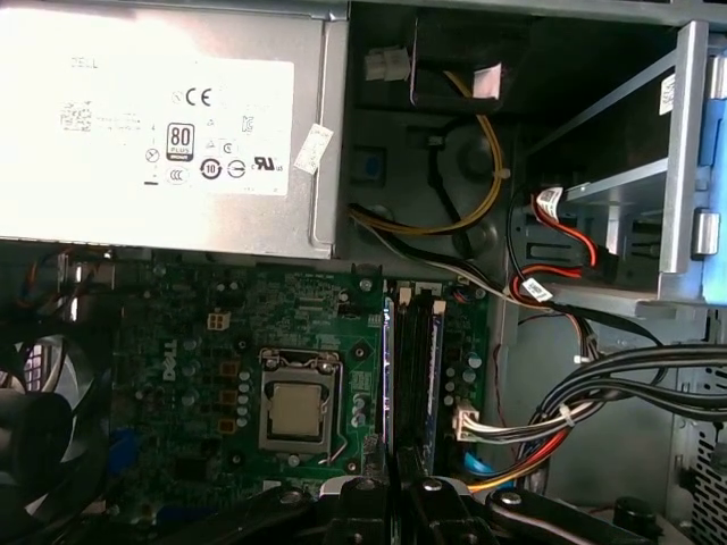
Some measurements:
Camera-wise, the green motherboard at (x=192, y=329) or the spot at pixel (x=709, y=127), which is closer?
spot at pixel (x=709, y=127)

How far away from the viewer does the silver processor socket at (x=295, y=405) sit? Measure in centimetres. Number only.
28.4

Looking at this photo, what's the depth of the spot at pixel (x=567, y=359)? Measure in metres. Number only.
0.305

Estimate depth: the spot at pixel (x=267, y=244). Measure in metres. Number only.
0.145

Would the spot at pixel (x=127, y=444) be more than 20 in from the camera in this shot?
No.

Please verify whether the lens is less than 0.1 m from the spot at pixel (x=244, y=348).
No.

